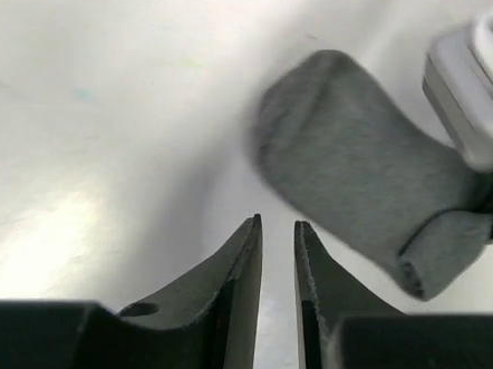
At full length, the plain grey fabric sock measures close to 154 mm.
